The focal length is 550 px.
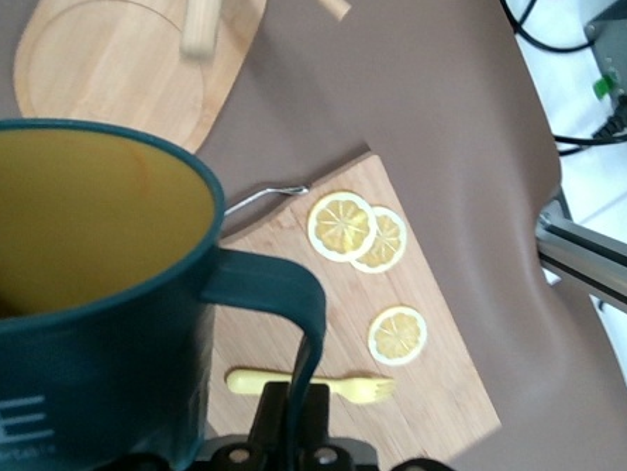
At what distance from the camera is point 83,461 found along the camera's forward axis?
0.107 metres

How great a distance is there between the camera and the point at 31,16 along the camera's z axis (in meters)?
0.369

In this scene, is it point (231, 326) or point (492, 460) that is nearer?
point (231, 326)

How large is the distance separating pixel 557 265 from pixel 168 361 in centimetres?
46.6

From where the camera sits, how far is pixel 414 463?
0.376ft

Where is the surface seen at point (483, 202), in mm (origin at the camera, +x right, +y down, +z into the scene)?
(156, -30, 494)

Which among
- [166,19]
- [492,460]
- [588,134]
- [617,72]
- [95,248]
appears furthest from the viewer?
[492,460]

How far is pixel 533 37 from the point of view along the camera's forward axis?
1.577 ft

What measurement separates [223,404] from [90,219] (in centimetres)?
36.1

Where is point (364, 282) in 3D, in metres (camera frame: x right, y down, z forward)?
(0.045, 0.041, 0.479)

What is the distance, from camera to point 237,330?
0.462 metres

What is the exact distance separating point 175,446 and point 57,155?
0.078m

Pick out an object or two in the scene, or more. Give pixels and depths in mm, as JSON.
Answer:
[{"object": "cup", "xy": [31, 336], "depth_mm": 85}]

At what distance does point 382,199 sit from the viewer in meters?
0.460

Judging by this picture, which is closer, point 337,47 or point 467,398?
point 337,47

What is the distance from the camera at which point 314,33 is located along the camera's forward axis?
424 mm

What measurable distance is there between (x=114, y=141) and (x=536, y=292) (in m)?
0.487

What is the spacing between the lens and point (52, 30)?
0.370 meters
